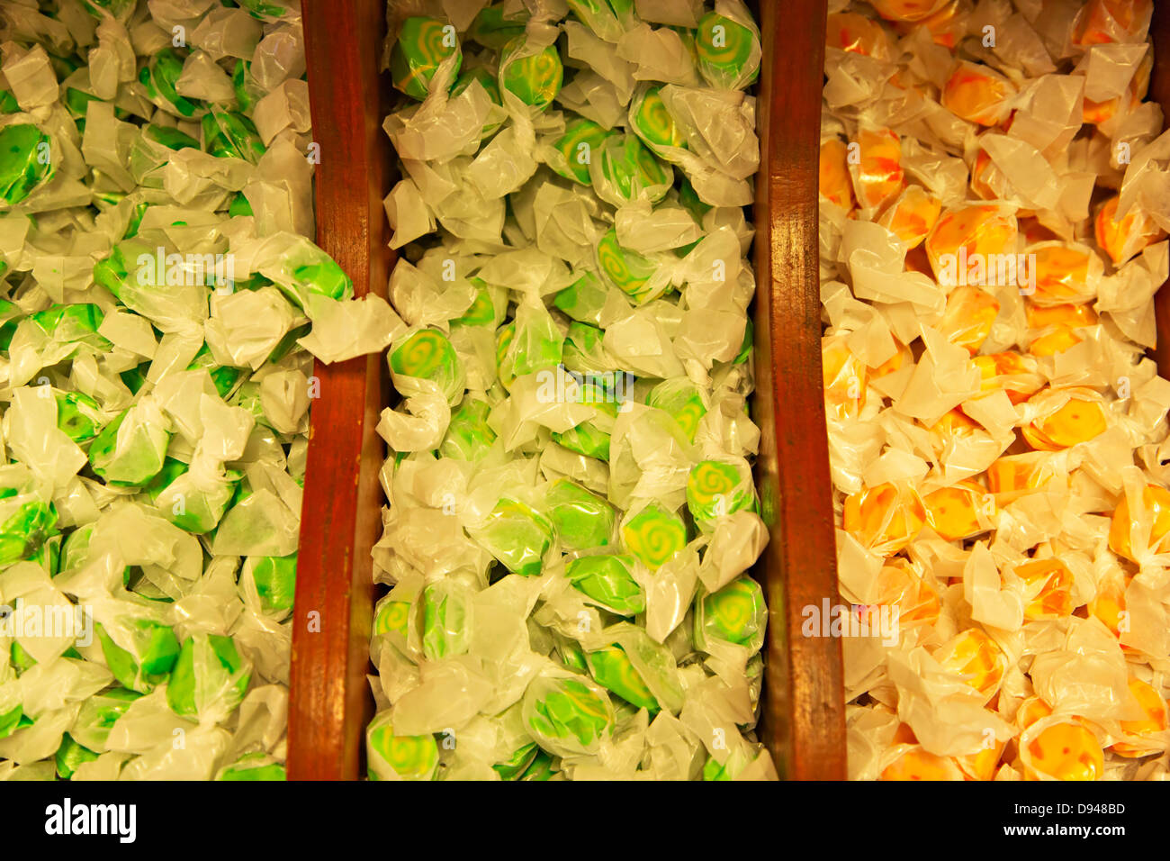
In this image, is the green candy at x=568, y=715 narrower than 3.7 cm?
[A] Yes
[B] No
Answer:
A
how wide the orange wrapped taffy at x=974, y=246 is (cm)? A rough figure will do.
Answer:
3 cm.
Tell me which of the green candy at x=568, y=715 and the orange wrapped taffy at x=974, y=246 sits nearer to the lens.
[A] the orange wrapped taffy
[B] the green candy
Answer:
B
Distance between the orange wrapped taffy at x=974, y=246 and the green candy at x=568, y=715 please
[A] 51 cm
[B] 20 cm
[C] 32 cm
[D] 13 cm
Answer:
B
